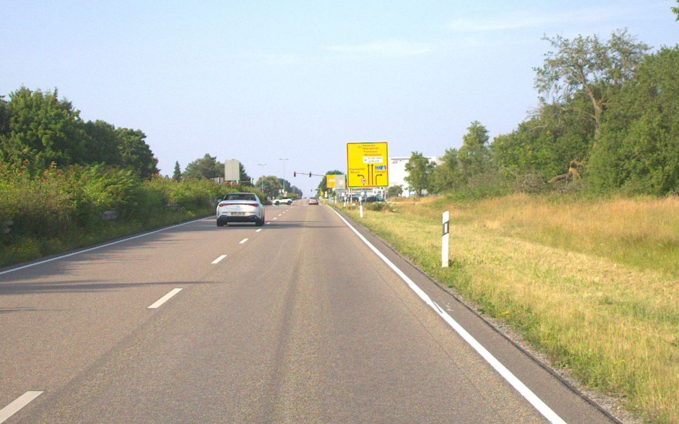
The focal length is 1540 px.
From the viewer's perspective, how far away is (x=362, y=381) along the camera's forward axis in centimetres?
1234

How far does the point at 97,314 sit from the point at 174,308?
1.23 meters

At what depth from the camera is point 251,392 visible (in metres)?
11.7

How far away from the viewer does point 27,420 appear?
10259 mm

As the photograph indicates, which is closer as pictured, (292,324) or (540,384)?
(540,384)

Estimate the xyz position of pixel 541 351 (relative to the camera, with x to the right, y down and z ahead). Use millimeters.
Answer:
(2007, 1381, 15364)

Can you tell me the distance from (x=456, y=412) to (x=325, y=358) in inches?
136

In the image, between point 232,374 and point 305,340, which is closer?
point 232,374

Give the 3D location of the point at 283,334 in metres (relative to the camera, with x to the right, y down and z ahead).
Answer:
(-0.59, 1.29, 16.30)

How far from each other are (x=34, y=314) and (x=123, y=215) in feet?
111

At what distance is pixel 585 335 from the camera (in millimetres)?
15043

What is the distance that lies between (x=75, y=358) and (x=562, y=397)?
4727mm

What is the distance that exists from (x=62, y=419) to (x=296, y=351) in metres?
4.59

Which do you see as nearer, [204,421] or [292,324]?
[204,421]

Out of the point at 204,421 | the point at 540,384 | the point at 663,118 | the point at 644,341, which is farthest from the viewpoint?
the point at 663,118

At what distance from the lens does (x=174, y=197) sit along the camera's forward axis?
68165 mm

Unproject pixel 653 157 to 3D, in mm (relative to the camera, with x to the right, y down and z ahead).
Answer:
(16110, -2782, 79330)

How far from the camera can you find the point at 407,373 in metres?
12.9

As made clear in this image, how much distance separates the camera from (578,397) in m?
11.6

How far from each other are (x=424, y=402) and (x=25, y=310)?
9230 millimetres

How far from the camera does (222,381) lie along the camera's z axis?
12.5m

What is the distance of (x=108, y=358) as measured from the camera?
13.9 metres

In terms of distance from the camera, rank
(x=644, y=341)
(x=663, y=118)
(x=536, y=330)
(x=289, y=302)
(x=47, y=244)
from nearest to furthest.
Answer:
(x=644, y=341) < (x=536, y=330) < (x=289, y=302) < (x=47, y=244) < (x=663, y=118)
